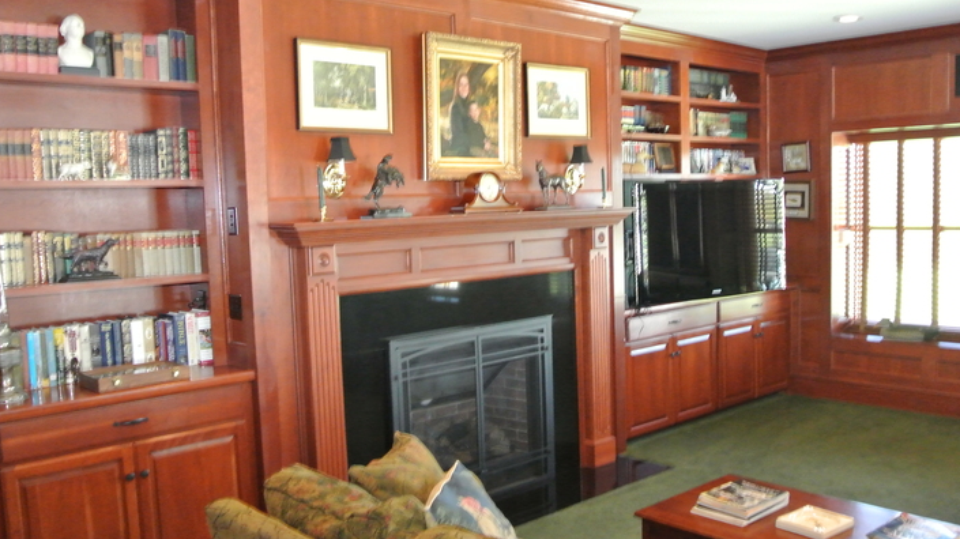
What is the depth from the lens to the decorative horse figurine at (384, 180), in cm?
418.6
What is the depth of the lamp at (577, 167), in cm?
513.0
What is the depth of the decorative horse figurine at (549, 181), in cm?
495.0
